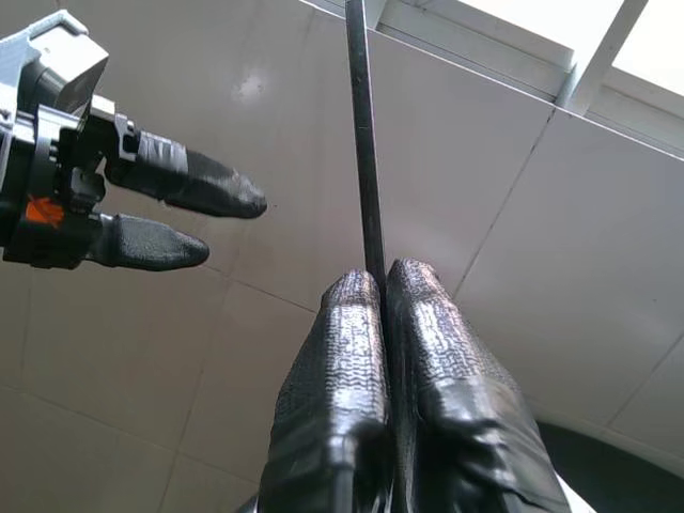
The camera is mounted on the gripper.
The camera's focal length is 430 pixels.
Point (x=49, y=26) to point (x=212, y=66), how far in centimeters? Just the number. 19.0
For this image, is the camera closer to point (x=49, y=26) or not, when compared with point (x=466, y=207)? Return a boolean. True
Range to point (x=480, y=86) in centimeters? Just the number. 35.2
Point (x=141, y=53) or point (x=179, y=157): which one is nearer the camera? point (x=179, y=157)
Ranking point (x=212, y=66) and point (x=515, y=84) by distance from the camera, which comes out farther? point (x=515, y=84)
